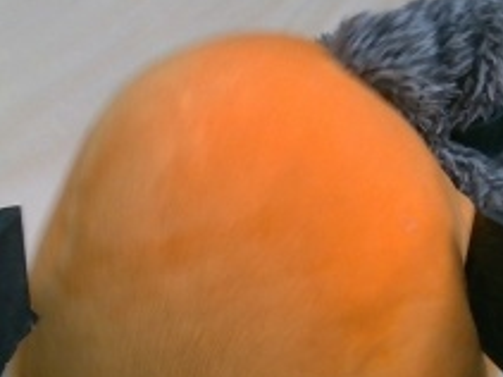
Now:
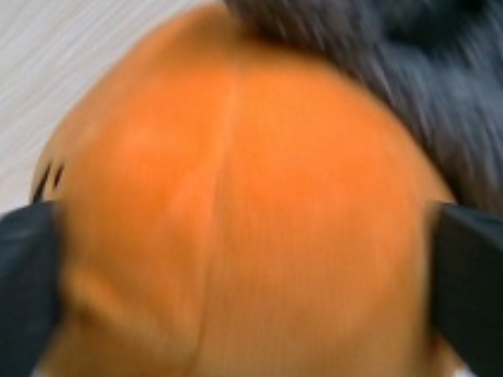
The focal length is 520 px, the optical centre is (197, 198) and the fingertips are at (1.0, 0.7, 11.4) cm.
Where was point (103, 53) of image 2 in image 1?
[193, 23]
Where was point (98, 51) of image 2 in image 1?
[188, 20]
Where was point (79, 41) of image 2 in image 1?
[169, 7]
